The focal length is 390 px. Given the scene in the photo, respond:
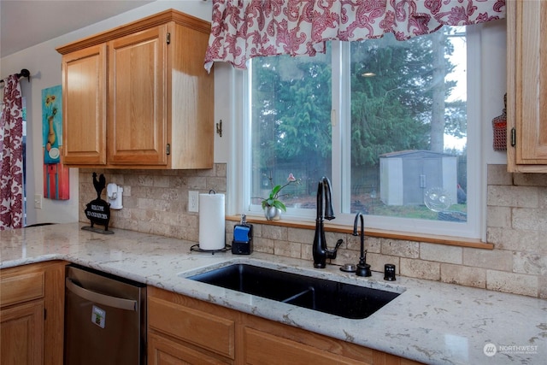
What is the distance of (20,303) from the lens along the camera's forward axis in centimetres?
188

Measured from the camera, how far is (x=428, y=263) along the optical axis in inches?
60.2

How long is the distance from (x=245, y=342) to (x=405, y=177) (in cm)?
95

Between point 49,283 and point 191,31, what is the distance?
59.0 inches

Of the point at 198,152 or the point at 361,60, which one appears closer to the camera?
the point at 361,60

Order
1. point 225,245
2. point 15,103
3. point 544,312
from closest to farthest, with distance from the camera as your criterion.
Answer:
point 544,312
point 225,245
point 15,103

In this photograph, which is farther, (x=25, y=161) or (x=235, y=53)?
(x=25, y=161)

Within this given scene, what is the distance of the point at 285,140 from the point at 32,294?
147 centimetres

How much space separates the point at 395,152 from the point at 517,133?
0.62 m

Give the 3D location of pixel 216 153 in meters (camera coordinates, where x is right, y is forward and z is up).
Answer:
(-0.33, 2.22, 0.17)

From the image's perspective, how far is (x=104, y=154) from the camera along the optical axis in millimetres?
2338

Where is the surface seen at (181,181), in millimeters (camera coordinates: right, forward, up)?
(-565, 2379, 5)

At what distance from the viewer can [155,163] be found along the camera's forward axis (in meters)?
2.08

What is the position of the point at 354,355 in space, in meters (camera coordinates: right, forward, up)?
(0.22, 1.08, -0.48)

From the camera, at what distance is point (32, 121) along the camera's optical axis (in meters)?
3.60

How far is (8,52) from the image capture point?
373cm

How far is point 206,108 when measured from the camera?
2.19 m

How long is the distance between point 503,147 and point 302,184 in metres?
0.92

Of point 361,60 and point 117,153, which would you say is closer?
point 361,60

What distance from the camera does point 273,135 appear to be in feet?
6.89

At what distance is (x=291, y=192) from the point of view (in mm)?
2023

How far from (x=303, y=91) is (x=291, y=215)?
2.10 ft

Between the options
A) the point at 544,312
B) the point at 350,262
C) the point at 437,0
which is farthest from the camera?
the point at 350,262
